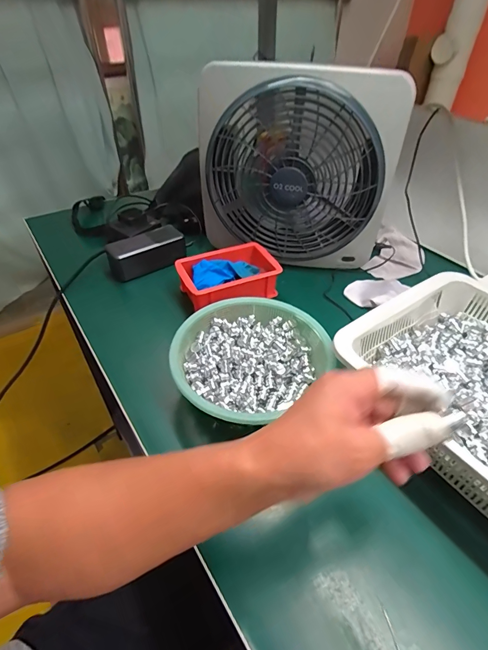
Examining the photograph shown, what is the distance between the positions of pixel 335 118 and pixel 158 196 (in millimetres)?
392

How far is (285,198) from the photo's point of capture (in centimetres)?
55.9

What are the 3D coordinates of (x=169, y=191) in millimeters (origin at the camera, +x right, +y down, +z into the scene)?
(-154, -279, 743)

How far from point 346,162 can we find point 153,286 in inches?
15.05

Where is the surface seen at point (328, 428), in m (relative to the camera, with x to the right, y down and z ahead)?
(0.055, 0.067, 0.232)

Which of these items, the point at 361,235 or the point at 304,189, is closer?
the point at 304,189

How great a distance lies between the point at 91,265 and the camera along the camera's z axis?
61.2 centimetres

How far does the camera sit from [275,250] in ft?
2.129

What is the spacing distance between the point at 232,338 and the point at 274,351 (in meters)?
0.059

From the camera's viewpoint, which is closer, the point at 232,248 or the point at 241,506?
the point at 241,506

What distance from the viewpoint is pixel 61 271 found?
0.829 meters

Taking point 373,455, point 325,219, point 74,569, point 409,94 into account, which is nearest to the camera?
point 373,455

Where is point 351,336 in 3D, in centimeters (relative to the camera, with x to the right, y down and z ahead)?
(12.1, 1.3, 40.0)

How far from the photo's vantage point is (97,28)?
4.092 feet

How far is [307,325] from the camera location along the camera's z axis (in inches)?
18.52

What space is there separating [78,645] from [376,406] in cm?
48.4

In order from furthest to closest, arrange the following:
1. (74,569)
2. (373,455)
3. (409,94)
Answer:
(409,94), (74,569), (373,455)

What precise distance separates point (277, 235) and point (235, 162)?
5.39 inches

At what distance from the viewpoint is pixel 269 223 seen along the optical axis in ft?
1.988

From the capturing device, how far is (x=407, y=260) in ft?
2.207

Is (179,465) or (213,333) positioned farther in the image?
(213,333)

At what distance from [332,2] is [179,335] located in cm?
210.3

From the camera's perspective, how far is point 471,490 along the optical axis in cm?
33.1
